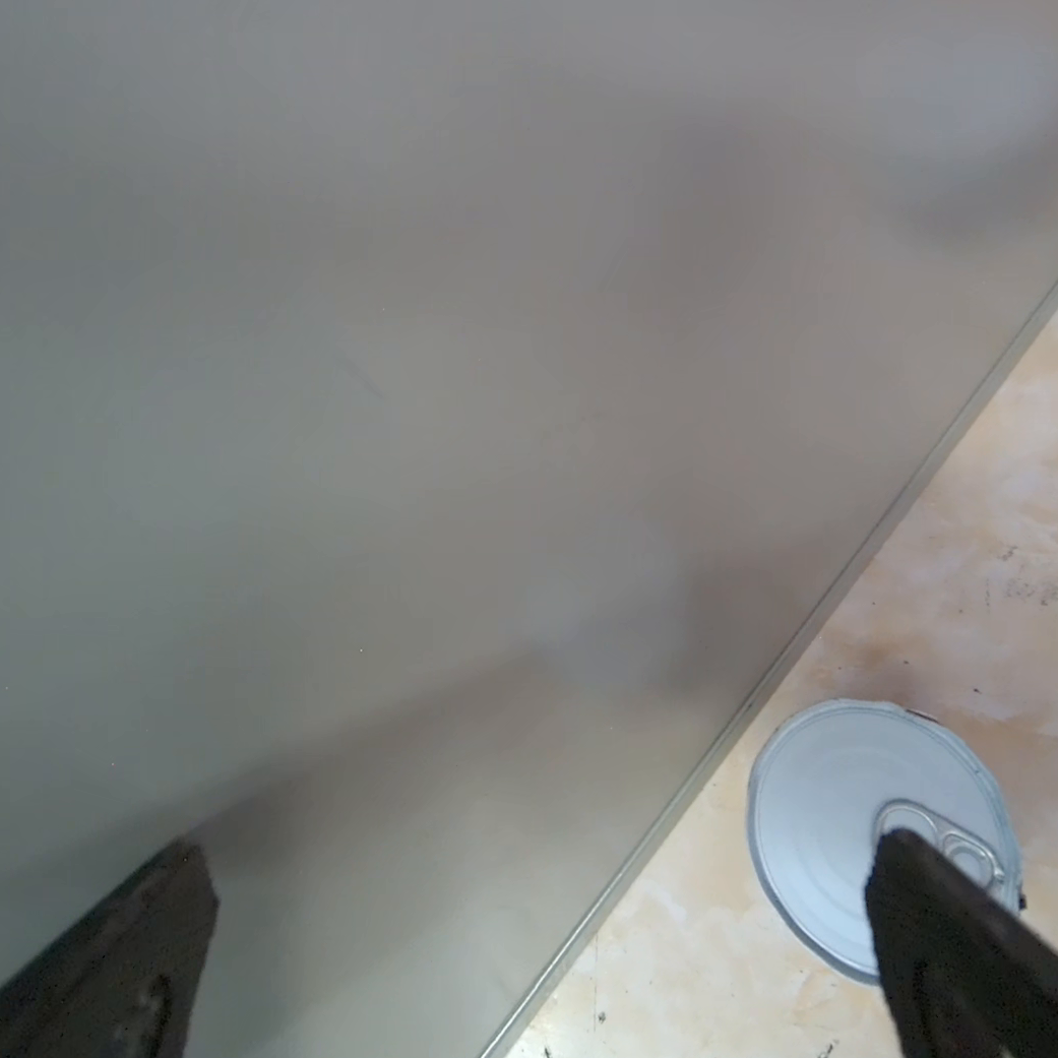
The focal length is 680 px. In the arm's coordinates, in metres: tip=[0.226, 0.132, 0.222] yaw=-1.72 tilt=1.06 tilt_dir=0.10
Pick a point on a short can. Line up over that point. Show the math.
Short can: at (833, 830)
Where the gripper would land: (750, 898)
Error right in the image ≈ 0.036 m
Error up in the image ≈ 0.016 m
Image right, in the arm's axes = (cos(yaw), sin(yaw)) = (cos(-1.72), sin(-1.72)) = (-0.149, -0.989)
Image up, in the arm's axes = (-sin(yaw), cos(yaw)) = (0.989, -0.149)
Move = error right * image right + error up * image up = 0.036 * (-0.149, -0.989) + 0.016 * (0.989, -0.149) = (0.010, -0.038) m
Target = tip + move = (0.226, 0.132) + (0.010, -0.038) = (0.236, 0.094) m
Distance to move = sqrt(0.010^2 + (-0.038)^2) = 0.039 m
Lined up to begin with (within 0.02 m)? 0.039 >= 0.02, so no
